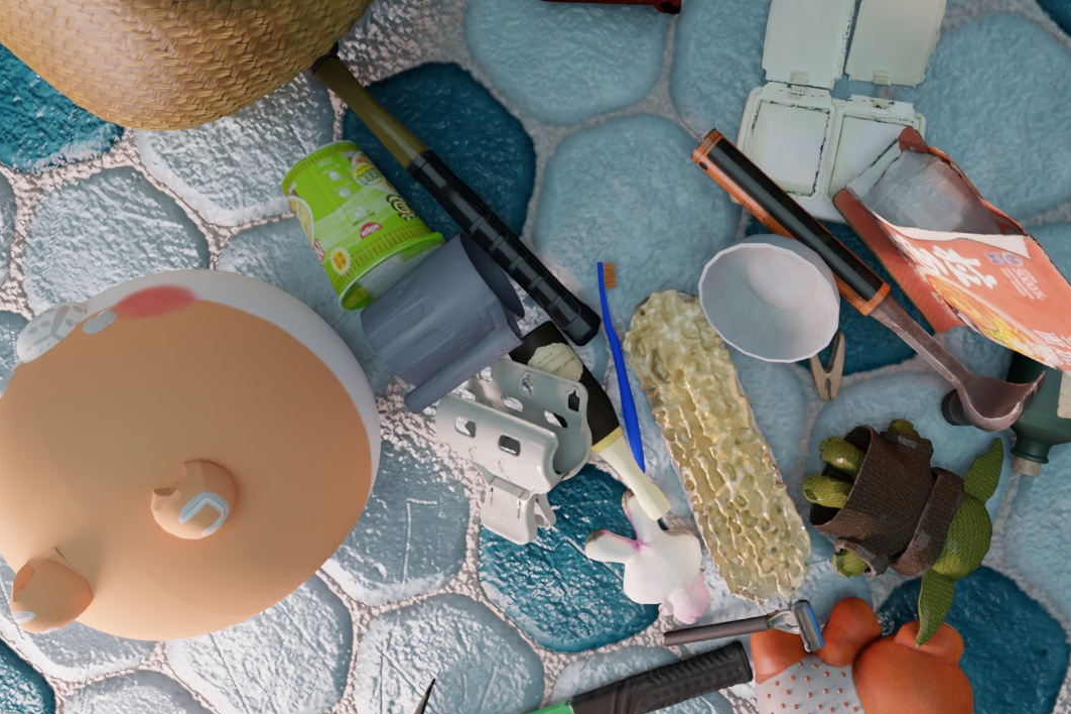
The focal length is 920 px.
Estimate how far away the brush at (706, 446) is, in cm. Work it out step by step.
Opposite edges: (650, 294), (780, 596)
Actual size across the line of sight ≈ 26.9 cm
Apparent size = √((780 − 650)² + (596 − 294)²) = 329 px
Distance = focal length × actual size / apparent size = 920 × 26.9 / 329 = 75.2 cm
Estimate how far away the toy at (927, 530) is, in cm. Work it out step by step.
Opposite edges: (916, 431), (917, 645)
Actual size across the line of sight ≈ 17.1 cm
Apparent size = √((917 − 916)² + (645 − 431)²) = 214 px
Distance = focal length × actual size / apparent size = 920 × 17.1 / 214 = 73.5 cm
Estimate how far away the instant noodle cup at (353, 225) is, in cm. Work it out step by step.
Opposite edges: (301, 159), (400, 278)
Actual size across the line of sight ≈ 12.4 cm
Apparent size = √((400 − 301)² + (278 − 159)²) = 155 px
Distance = focal length × actual size / apparent size = 920 × 12.4 / 155 = 73.6 cm
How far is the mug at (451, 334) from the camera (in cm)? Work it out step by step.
Opposite edges: (379, 361), (507, 276)
Actual size across the line of sight ≈ 12.1 cm
Apparent size = √((507 − 379)² + (361 − 276)²) = 154 px
Distance = focal length × actual size / apparent size = 920 × 12.1 / 154 = 72.3 cm
